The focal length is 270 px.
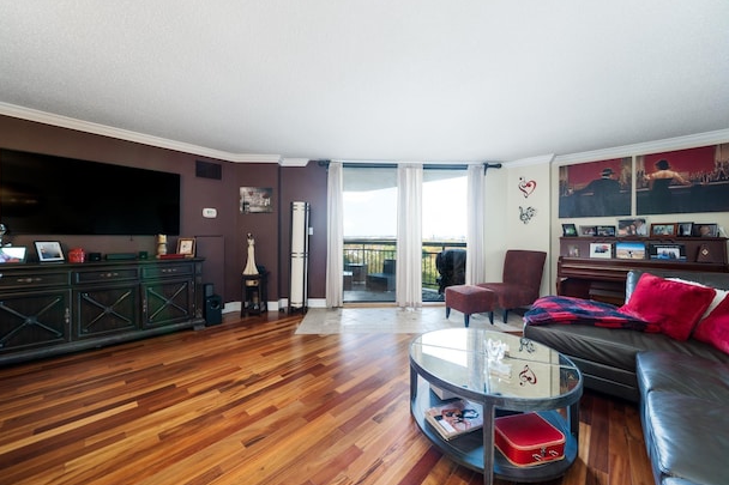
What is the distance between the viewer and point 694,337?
183 cm

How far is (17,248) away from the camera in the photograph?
249 centimetres

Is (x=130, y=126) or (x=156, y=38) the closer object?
(x=156, y=38)

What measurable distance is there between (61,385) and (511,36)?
3947 millimetres

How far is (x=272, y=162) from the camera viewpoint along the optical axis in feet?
13.5

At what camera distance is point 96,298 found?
106 inches

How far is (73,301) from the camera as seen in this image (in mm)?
2579

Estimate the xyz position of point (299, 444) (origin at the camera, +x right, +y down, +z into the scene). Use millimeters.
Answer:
(-356, 1110, 1507)

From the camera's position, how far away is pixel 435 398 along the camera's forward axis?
5.80 ft

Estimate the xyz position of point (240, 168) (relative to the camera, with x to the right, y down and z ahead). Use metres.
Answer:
(-1.86, -1.13, 4.12)

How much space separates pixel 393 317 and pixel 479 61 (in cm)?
308

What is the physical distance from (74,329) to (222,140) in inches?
97.4

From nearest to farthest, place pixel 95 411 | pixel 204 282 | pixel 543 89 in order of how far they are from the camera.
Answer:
1. pixel 95 411
2. pixel 543 89
3. pixel 204 282

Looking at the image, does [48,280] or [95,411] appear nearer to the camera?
[95,411]

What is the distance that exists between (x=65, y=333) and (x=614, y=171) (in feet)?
21.5

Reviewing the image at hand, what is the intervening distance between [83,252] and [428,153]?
13.9 feet

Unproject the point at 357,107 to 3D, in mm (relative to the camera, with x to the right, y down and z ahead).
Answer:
(-57, -1249, 2507)

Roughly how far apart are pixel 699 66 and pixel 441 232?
311cm

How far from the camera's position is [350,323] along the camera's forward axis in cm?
359

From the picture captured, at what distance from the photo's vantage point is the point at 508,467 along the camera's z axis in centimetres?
123

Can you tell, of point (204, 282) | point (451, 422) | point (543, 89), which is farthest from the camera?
point (204, 282)

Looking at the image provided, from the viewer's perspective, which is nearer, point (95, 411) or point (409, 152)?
point (95, 411)

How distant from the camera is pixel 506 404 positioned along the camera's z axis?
3.91 ft
